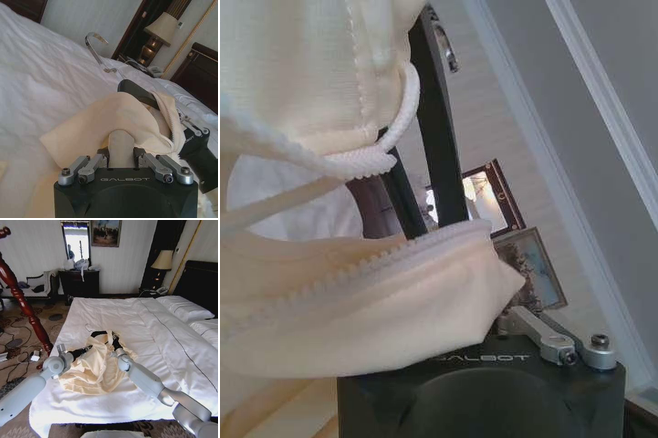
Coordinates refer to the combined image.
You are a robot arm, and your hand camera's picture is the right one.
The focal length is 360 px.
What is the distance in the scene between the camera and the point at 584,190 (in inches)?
131.84

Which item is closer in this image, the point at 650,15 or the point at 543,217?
the point at 650,15

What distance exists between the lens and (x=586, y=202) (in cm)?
338.8

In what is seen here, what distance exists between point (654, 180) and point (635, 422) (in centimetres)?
203.6

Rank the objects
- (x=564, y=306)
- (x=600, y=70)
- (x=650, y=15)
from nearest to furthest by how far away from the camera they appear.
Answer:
(x=650, y=15)
(x=600, y=70)
(x=564, y=306)

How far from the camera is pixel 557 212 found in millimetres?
3566

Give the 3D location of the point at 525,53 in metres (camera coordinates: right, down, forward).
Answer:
(0.847, -1.626, 3.472)

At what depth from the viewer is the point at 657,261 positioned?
8.810 feet

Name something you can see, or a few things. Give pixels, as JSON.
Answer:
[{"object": "hanger", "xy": [436, 119]}]

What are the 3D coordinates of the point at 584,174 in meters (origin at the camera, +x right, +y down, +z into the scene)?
(1.343, -0.408, 3.248)

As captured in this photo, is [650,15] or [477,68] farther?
[477,68]

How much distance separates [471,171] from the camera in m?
3.550

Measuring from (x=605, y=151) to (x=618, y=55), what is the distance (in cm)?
70.2

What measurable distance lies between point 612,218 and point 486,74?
1.993m

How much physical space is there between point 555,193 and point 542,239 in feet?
1.629

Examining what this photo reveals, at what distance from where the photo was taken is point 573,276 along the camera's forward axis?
11.339 feet

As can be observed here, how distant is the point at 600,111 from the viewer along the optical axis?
8.863ft

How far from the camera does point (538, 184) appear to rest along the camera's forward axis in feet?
11.847
